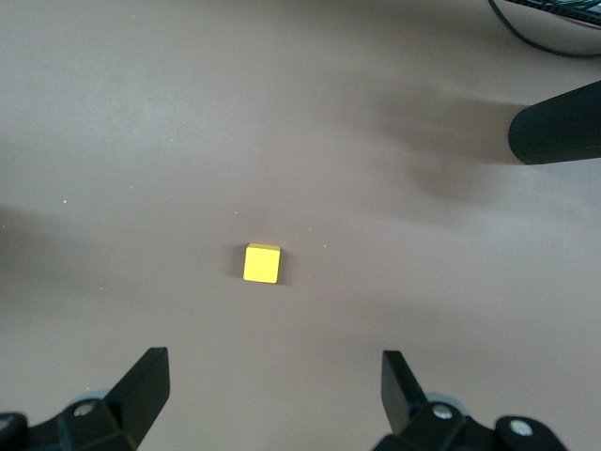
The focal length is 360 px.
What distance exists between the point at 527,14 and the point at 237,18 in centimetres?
45.7

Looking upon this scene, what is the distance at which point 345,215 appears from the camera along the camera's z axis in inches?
23.09

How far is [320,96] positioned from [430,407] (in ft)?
1.730

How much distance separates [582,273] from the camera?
616mm

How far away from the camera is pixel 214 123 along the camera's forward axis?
22.17 inches

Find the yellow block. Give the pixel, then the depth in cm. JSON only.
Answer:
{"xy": [263, 263], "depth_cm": 53.0}

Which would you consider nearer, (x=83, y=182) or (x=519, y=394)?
(x=83, y=182)

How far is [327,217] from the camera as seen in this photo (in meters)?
0.586

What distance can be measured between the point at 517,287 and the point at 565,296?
3.48 inches

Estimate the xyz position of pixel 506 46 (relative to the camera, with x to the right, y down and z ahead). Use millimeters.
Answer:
(325, -288, 574)

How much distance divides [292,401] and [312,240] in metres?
0.277

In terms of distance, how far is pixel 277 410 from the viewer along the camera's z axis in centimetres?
61.2

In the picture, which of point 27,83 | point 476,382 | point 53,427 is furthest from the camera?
point 476,382

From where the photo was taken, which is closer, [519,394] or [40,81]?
[40,81]

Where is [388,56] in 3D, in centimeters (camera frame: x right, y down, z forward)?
(13.4, -26.7, 56.6)

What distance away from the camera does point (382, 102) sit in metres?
0.572

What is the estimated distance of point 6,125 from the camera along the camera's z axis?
548 millimetres

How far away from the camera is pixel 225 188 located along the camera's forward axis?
0.573m
